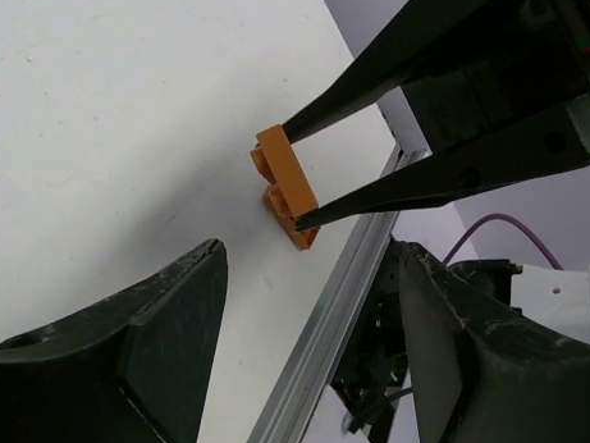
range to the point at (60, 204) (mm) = 294
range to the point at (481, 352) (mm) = 68
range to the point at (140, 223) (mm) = 332
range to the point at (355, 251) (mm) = 528
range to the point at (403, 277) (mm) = 137
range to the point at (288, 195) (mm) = 201
